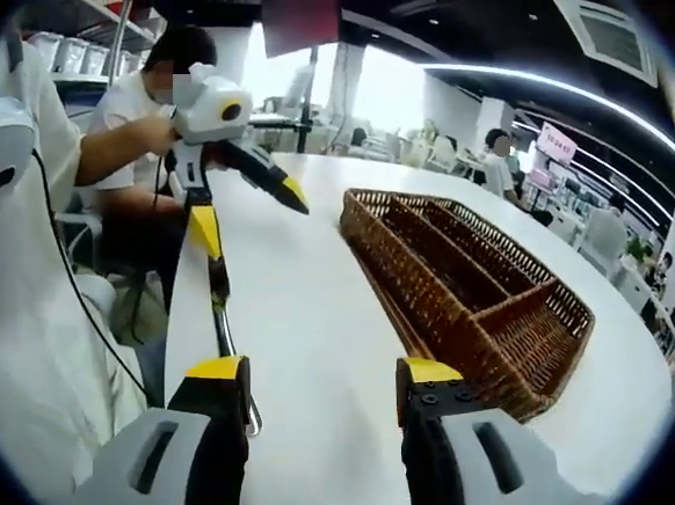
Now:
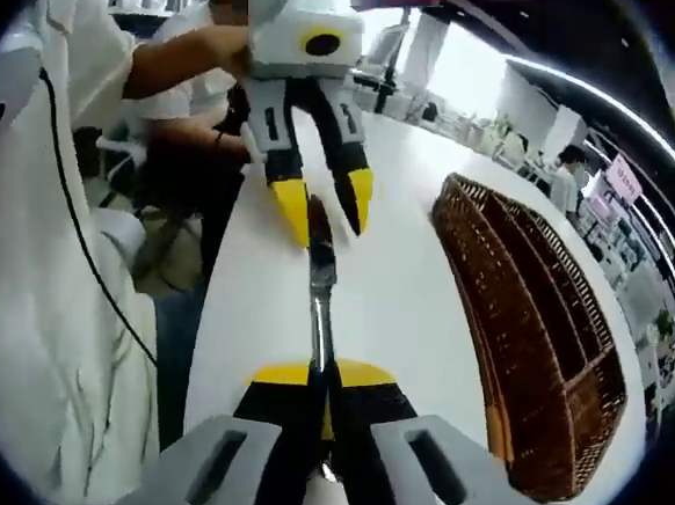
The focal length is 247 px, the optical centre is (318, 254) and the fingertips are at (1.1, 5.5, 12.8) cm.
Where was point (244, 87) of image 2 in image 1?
[173, 149]
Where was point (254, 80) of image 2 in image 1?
[182, 143]
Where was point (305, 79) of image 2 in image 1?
[218, 141]
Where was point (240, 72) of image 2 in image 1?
[171, 141]
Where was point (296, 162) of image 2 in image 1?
[207, 195]
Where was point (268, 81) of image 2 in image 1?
[192, 146]
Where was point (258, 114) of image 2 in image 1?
[182, 164]
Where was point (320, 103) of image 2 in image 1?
[235, 150]
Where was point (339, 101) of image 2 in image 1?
[248, 147]
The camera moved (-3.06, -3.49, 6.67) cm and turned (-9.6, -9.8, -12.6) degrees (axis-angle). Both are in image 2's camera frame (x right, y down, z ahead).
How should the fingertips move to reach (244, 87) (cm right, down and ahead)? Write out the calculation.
In image 1: (173, 149)
Lens distortion: too large to triangulate
Estimated depth ≈ 14.0 cm
Right of the camera ≈ -5.3 cm
Down from the camera ≈ -11.9 cm
From the fingertips = (right, down, depth) - fingertips = (-5.3, -11.9, 14.0) - (1.1, 5.5, 12.8) = (-6.4, -17.4, 1.2) cm
Between the fingers? no
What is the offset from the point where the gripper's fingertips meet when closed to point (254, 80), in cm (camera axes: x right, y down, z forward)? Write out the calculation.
In image 1: (182, 143)
Lens distortion: too large to triangulate
Estimated depth ≈ 14.0 cm
Right of the camera ≈ -4.6 cm
Down from the camera ≈ -12.5 cm
From the fingertips = (right, down, depth) - fingertips = (-4.6, -12.5, 14.0) - (1.1, 5.5, 12.8) = (-5.7, -18.0, 1.2) cm
Between the fingers? no
